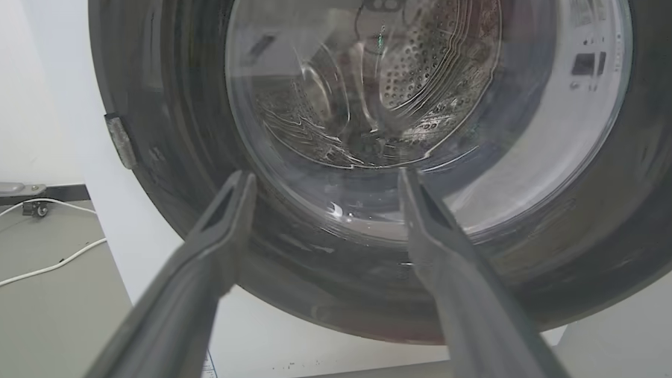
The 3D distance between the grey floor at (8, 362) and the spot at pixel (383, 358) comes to 628 millimeters.
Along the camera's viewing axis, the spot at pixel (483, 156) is 412 millimeters out.
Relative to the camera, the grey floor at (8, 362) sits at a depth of 618 millimeters.
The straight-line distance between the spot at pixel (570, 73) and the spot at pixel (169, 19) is 370 millimeters.
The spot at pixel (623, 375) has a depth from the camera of 587 millimeters.
